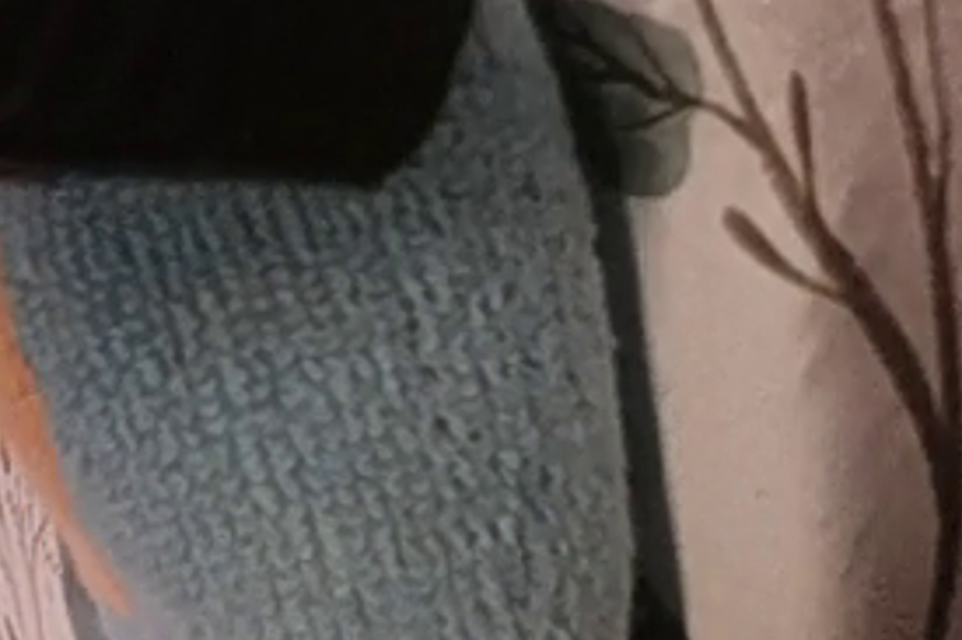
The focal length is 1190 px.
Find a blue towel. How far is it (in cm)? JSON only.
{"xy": [327, 410], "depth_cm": 6.7}
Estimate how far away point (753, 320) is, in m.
0.08
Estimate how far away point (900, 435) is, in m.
0.07
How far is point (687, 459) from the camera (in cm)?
8.7
